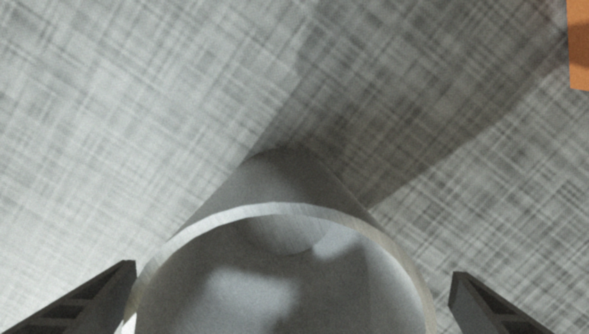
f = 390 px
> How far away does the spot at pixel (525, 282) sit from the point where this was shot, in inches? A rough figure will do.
~8in.
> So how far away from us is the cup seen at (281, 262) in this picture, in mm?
~192mm.
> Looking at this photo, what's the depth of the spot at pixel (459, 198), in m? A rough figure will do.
~0.19m.
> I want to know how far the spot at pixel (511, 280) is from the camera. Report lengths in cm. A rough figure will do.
~21cm.
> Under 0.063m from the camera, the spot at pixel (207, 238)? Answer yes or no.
No.
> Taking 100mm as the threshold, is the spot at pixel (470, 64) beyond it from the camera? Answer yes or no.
Yes.
